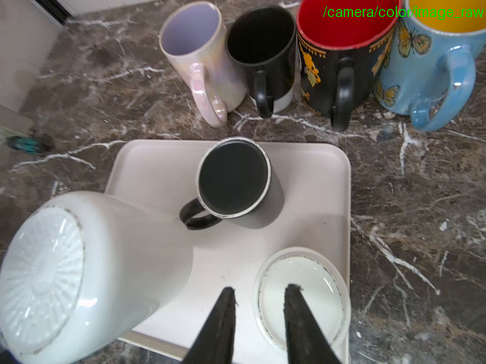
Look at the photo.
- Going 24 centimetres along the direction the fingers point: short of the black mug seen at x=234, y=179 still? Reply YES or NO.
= NO
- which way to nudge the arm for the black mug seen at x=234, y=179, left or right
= left
